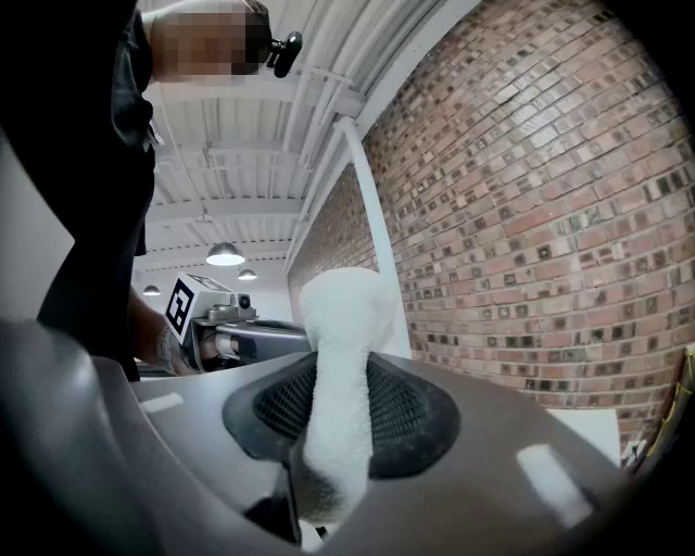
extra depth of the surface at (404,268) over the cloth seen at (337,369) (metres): 0.9
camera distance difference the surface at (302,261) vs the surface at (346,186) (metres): 1.8
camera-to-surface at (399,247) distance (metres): 1.0
